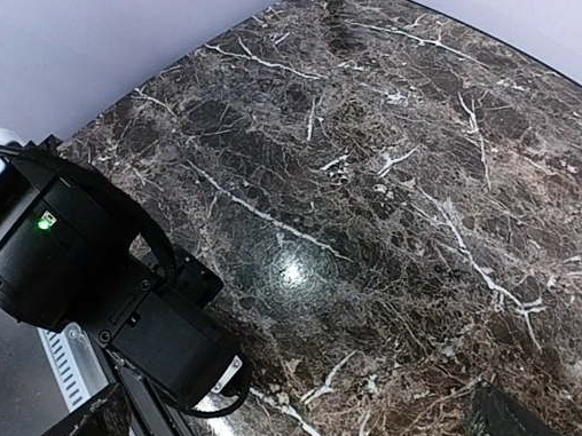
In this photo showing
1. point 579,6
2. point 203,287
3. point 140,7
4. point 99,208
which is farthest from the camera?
point 140,7

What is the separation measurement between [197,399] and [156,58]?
69.3cm

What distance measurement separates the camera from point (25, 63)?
546 mm

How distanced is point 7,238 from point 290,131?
0.423 metres

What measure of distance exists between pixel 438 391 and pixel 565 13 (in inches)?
22.29

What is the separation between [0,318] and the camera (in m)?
0.461

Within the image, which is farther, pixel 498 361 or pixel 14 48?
pixel 14 48

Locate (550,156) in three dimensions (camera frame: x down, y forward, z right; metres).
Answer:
(-0.079, 0.425, 0.334)

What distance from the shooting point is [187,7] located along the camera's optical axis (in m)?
0.684

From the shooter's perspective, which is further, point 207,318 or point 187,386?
point 207,318

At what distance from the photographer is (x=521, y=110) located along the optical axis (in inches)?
18.59

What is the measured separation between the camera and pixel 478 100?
0.498m

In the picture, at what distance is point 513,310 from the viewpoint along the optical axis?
34.5cm

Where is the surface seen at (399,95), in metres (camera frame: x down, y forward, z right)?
(-0.175, 0.529, 0.155)

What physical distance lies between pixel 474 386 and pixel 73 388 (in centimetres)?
43.7

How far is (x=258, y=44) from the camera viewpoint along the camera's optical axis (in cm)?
67.2

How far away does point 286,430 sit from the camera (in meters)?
0.333

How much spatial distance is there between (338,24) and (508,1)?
0.309 m

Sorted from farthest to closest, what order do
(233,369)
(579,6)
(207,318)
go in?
(579,6) > (233,369) > (207,318)

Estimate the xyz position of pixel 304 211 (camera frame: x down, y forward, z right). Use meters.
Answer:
(-0.008, 0.459, 0.015)

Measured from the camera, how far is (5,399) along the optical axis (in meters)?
0.391

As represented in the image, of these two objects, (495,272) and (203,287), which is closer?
(203,287)

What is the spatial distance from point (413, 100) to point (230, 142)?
265 mm
